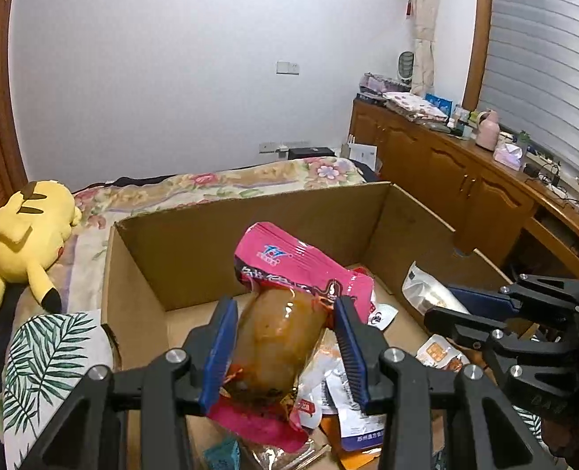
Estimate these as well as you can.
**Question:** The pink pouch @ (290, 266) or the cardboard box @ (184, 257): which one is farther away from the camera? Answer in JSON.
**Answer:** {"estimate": "cardboard box"}

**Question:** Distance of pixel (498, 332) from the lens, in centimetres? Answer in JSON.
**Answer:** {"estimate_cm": 10.8}

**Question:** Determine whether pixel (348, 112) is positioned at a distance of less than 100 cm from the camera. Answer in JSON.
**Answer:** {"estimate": false}

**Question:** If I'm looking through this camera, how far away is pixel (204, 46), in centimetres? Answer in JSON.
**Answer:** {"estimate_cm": 134.2}

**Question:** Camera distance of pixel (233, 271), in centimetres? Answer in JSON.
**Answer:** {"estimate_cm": 28.2}

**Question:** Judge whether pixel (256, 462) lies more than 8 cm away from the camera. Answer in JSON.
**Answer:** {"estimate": true}

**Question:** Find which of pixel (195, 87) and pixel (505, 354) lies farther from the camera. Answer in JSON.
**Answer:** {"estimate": "pixel (195, 87)"}

